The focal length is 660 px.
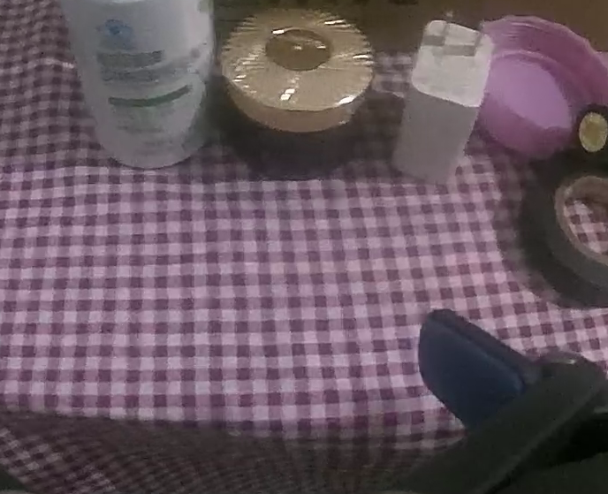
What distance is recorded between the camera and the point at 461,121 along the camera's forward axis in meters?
0.235

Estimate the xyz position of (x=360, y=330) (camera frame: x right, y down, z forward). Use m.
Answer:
(0.020, 0.029, 0.231)

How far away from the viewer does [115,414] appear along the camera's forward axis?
20.7 cm

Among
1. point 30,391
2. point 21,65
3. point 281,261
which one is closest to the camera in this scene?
point 30,391

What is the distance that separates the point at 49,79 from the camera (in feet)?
0.910

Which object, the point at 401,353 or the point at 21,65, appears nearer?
the point at 401,353

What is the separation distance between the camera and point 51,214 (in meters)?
0.242

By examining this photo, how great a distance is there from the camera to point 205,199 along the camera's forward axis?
0.826 feet

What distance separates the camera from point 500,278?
0.808 feet

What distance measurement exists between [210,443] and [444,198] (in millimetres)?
131

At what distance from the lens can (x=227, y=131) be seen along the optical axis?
0.846 feet

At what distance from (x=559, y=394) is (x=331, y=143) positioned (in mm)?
175

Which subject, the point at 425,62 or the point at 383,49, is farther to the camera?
the point at 383,49

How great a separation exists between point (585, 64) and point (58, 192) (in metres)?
0.248

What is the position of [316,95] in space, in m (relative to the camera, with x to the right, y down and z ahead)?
(0.005, -0.055, 0.236)

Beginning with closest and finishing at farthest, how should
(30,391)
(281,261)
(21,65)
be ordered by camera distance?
(30,391), (281,261), (21,65)

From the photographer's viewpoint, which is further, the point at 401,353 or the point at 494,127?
the point at 494,127

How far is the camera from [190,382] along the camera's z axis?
0.708 ft

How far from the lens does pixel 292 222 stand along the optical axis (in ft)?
0.823

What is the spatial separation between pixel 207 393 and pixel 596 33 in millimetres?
257

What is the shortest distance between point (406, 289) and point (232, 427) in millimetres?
80

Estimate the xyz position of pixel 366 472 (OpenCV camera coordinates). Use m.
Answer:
(0.026, 0.087, 0.243)

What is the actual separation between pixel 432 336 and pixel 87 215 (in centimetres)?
15.9
